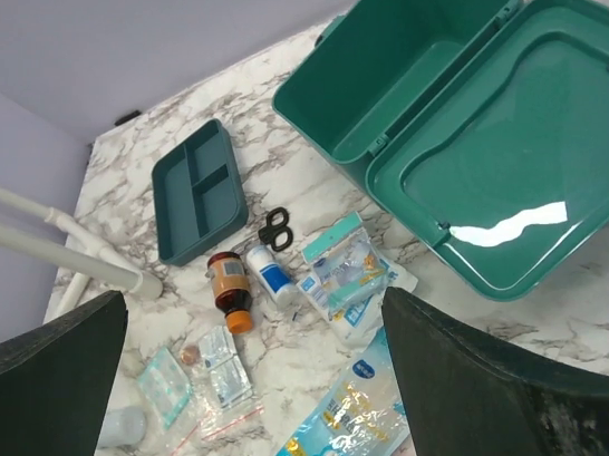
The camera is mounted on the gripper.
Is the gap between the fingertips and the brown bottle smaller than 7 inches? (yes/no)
No.

